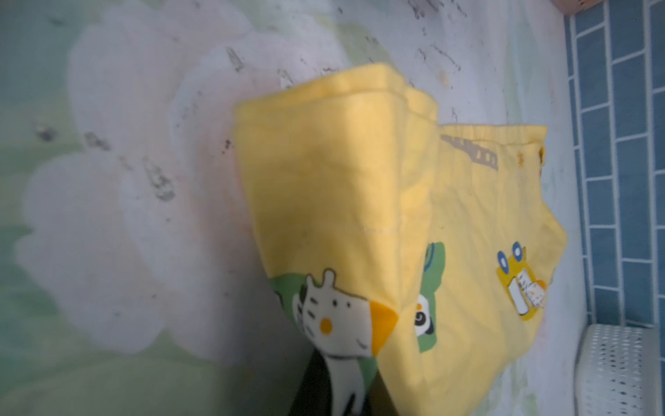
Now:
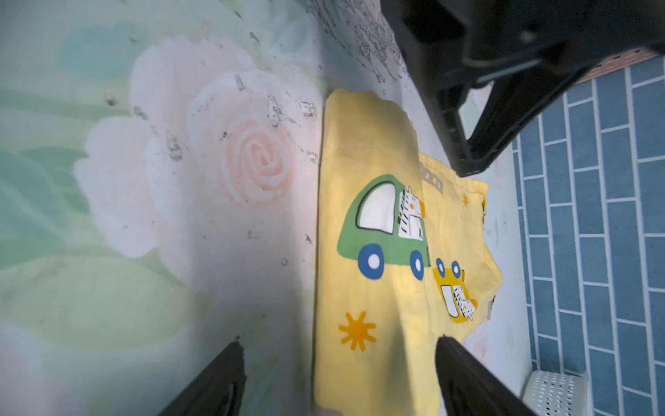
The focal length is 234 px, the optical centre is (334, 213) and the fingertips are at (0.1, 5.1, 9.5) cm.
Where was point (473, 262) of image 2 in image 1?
[533, 230]
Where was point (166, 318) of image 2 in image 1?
[195, 410]
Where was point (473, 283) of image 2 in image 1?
[536, 258]
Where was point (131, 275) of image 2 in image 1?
[141, 373]
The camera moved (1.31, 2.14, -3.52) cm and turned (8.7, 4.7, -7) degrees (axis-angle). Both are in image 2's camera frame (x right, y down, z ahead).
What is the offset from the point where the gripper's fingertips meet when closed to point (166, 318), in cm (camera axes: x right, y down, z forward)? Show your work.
Same point in image 1: (195, 410)
Lens distortion: small
With the camera's turn undone = (195, 410) rotated by (-8.7, -4.7, 7) degrees = (110, 471)
Shift in y = 471 - 318 = 153 px
Pixels from centre = 471 - 213 = 258 px
Depth = (focal length * move down - pixels from centre * move ahead) / shift = (234 * 2.14 - 258 * (-3.52)) / 153 = (500.76 - (-908.16)) / 153 = 1408.92 / 153 = 9.2 cm
Right of the camera ≈ -6.7 cm
Down from the camera ≈ 3.8 cm
Offset = (right, down, depth) - fingertips = (-6.7, 3.8, 9.2) - (0.1, 5.1, 9.5) = (-6.8, -1.3, -0.3) cm
Would the fingertips close on that exact spot? no
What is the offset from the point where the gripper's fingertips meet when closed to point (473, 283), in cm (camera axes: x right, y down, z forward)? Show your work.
Same point in image 1: (536, 258)
Lens distortion: small
With the camera's turn undone = (536, 258) rotated by (-8.7, -4.7, 7) degrees = (504, 315)
Shift in y = 315 - 283 = 32 px
Pixels from centre = 315 - 213 = 102 px
Depth = (focal length * move down - pixels from centre * move ahead) / shift = (234 * 2.14 - 102 * (-3.52)) / 32 = (500.76 - (-359.04)) / 32 = 859.8 / 32 = 26.9 cm
Right of the camera ≈ 16.0 cm
Down from the camera ≈ 7.5 cm
Offset = (right, down, depth) - fingertips = (16.0, 7.5, 26.9) - (0.1, 5.1, 9.5) = (15.9, 2.4, 17.4) cm
Would the fingertips close on that exact spot? no
